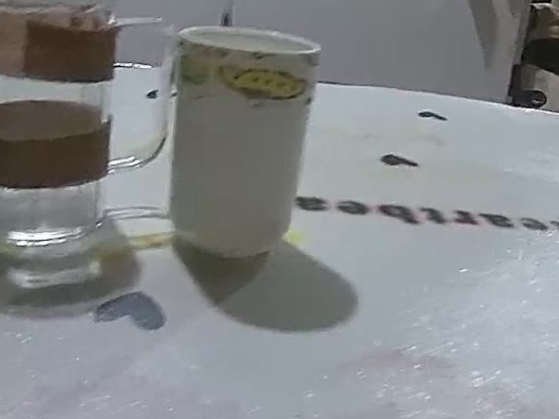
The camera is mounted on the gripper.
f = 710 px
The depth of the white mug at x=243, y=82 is 28.9 centimetres.
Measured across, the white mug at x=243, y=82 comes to 5.8 centimetres.
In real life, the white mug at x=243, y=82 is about 11.3 centimetres long.
